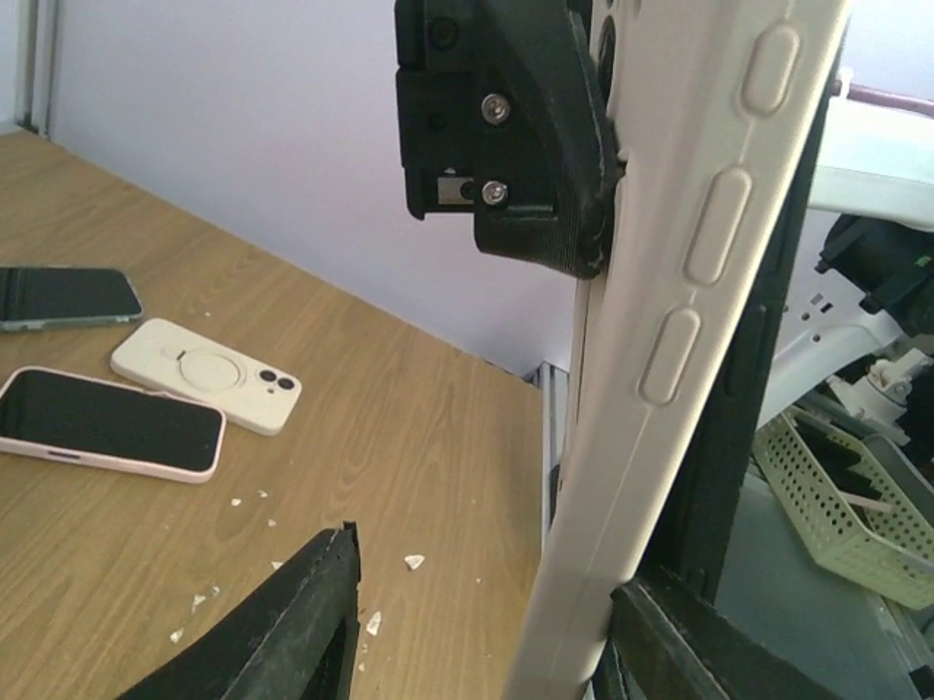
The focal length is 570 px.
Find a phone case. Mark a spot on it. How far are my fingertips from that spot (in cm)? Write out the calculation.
Where the fingertips would meet: at (469, 561), depth ≈ 9.5 cm
Phone case: at (164, 356), depth ≈ 49.2 cm
Ahead = object depth - fingertip depth = 49.2 - 9.5 = 39.7 cm
Right of the fingertips ≈ -26.0 cm
Down from the fingertips ≈ -3.4 cm
Total distance = √(ahead² + right² + down²) = √(39.7² + (-26.0)² + (-3.4)²) = 47.6 cm
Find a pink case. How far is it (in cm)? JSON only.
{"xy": [53, 452], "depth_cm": 38.6}
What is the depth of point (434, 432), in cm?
60.3
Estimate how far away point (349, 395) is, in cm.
58.4
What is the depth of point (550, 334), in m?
0.804
